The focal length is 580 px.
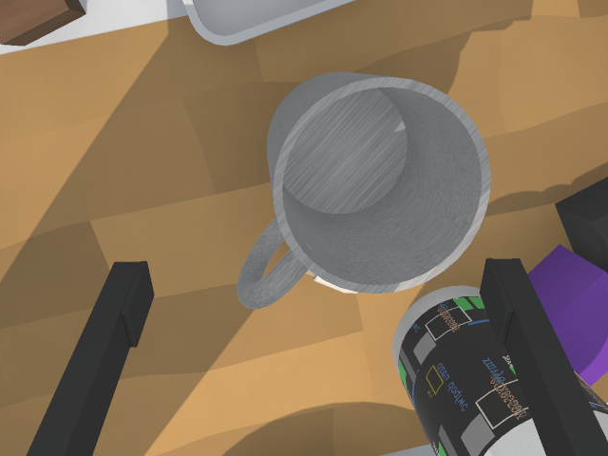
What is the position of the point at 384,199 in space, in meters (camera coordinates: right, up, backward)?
(0.039, 0.014, -0.285)

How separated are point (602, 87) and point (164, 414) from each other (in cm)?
28.4

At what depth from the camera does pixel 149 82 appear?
270 millimetres

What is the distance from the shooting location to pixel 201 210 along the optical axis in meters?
0.288

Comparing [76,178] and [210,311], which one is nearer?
[76,178]

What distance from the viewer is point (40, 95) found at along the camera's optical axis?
0.267m

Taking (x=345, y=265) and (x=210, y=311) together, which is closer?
(x=345, y=265)

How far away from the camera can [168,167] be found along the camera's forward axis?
281 mm

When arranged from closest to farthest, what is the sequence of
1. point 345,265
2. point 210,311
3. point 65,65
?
point 345,265, point 65,65, point 210,311

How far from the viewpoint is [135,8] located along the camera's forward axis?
0.856 ft

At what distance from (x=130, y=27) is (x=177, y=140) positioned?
54mm

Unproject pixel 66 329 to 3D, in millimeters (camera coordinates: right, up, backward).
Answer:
(-122, -52, -299)

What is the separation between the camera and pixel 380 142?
0.925 feet

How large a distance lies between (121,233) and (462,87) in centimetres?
18.2

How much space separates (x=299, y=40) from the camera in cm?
27.0

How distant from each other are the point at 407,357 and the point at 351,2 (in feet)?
0.565

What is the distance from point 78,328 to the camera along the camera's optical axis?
0.984ft
